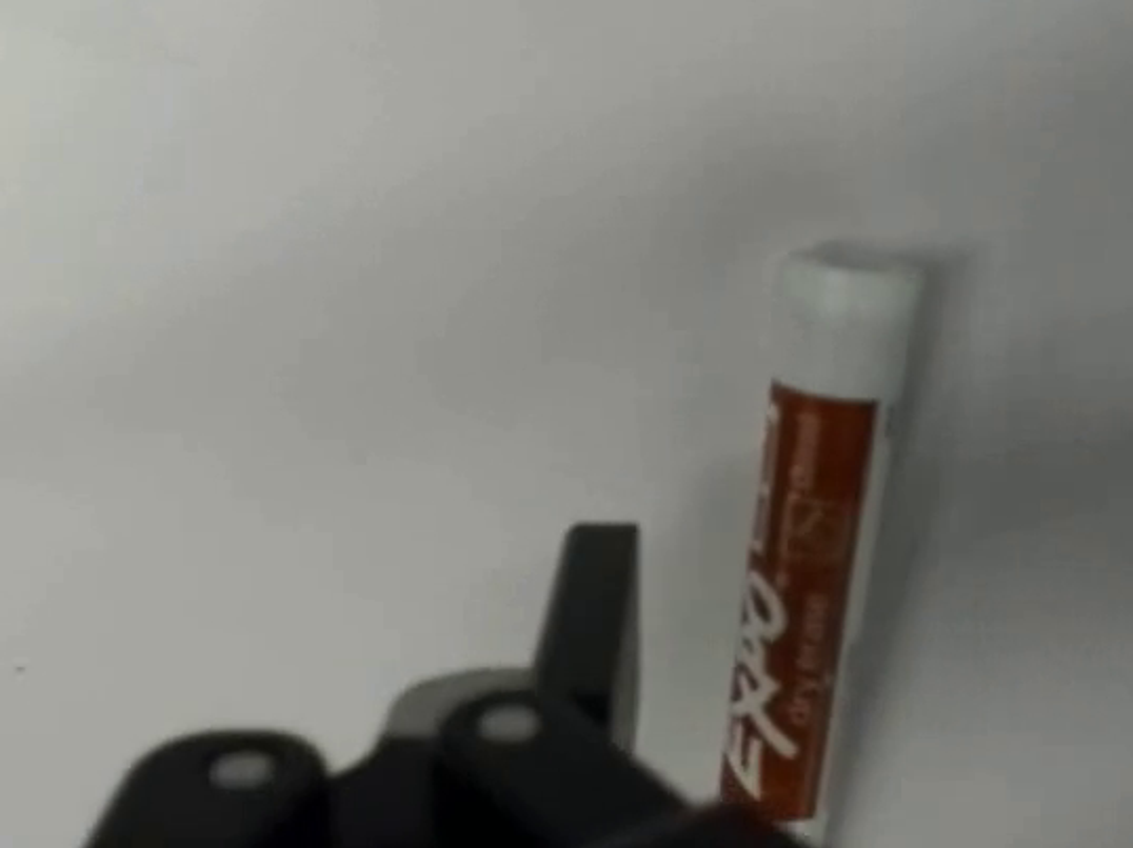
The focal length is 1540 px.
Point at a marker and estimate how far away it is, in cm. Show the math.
Pixel: (847, 291)
Edges: (753, 529), (873, 551)
Apparent span = sqrt((873 - 753)**2 + (551 - 529)**2) = 122 px
True span ~ 1.7 cm
Depth = focal length * true span / apparent span = 1540 * 1.7 / 122 = 21.5 cm
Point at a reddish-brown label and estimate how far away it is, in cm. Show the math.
Pixel: (820, 428)
Edges: (744, 600), (846, 613)
Apparent span = sqrt((846 - 744)**2 + (613 - 600)**2) = 103 px
True span ~ 1.4 cm
Depth = focal length * true span / apparent span = 1540 * 1.4 / 103 = 20.9 cm
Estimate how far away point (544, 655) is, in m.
0.131
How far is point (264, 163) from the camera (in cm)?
20.7
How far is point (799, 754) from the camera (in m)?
0.217
